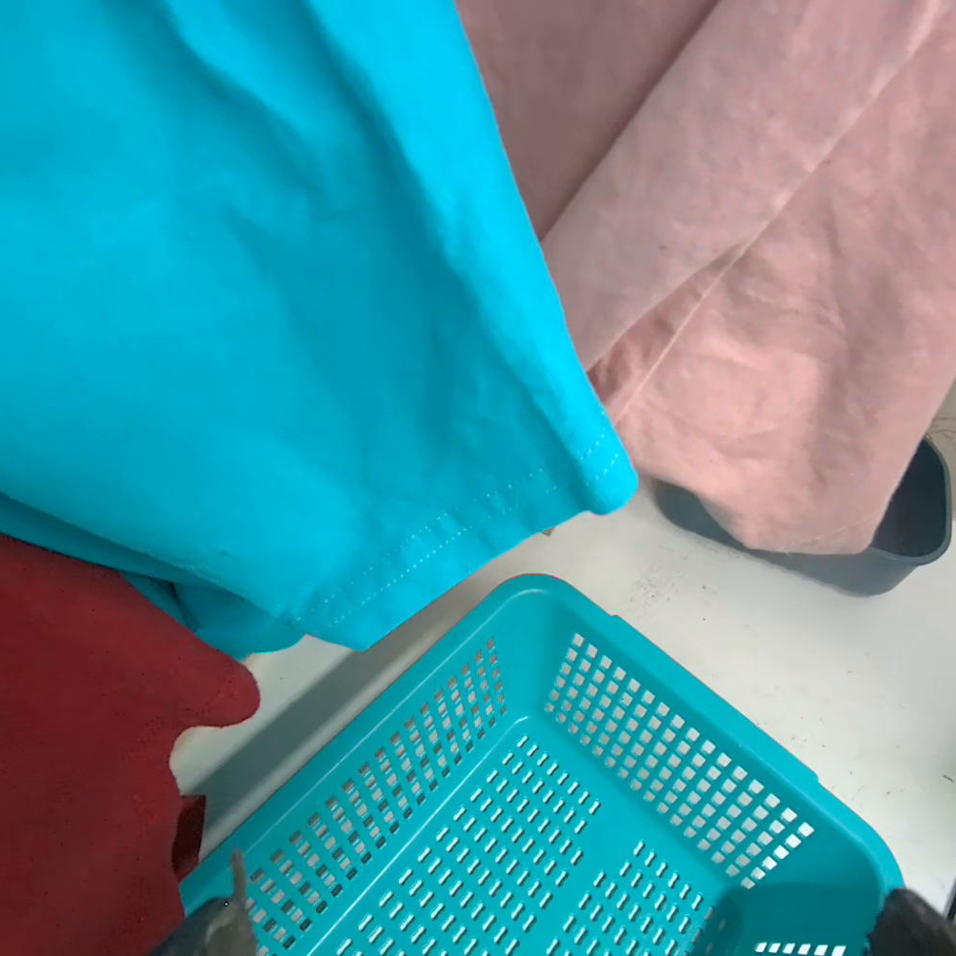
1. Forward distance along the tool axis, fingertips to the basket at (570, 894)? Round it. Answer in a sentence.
For the fingertips to be even with the basket at (570, 894), the arm must advance 8 in.
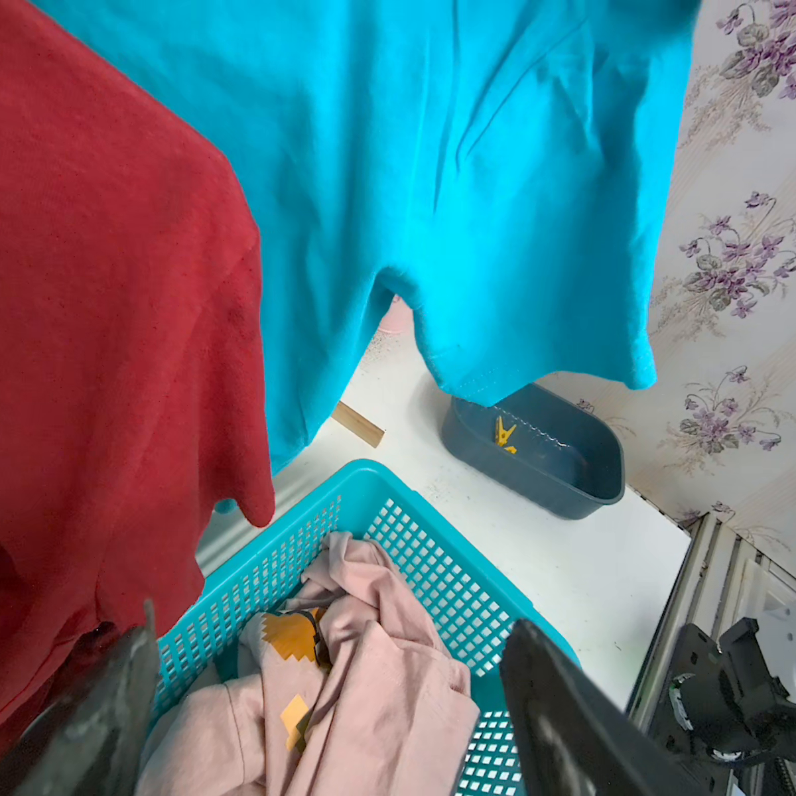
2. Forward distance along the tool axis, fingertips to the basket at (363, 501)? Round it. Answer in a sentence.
For the fingertips to be even with the basket at (363, 501), the arm must advance 12 in.
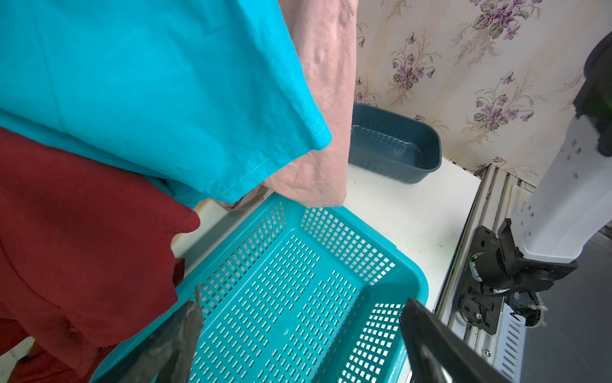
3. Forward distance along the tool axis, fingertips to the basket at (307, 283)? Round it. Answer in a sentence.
For the fingertips to be even with the basket at (307, 283), the arm must advance 8 in.
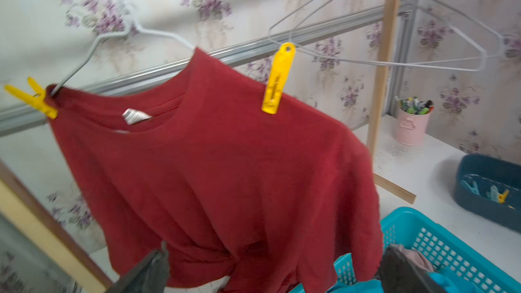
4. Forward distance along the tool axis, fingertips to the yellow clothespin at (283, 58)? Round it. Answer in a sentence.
For the fingertips to be even with the yellow clothespin at (283, 58), the arm must advance 4 in.
